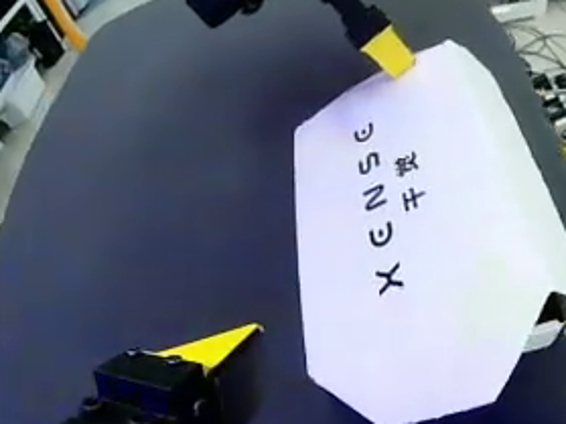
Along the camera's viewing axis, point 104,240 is 41.4 cm out.
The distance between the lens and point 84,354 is 35.1 cm.
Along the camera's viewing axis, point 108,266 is 39.3 cm out.
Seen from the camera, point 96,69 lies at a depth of 66.0 cm.
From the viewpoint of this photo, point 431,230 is 20.9 cm away.
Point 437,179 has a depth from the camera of 21.9 cm.
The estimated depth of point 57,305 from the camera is 39.7 cm.
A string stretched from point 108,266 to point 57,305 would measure 8.1 cm.
